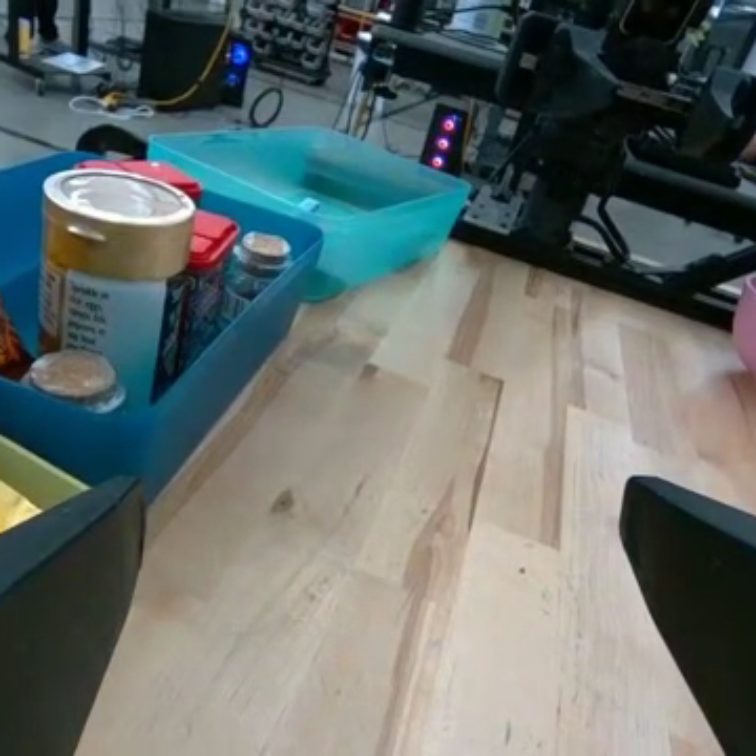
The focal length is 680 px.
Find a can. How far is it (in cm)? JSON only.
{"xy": [118, 219], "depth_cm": 25.2}
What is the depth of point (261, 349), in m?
0.385
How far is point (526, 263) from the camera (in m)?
0.696
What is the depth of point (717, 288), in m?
0.710
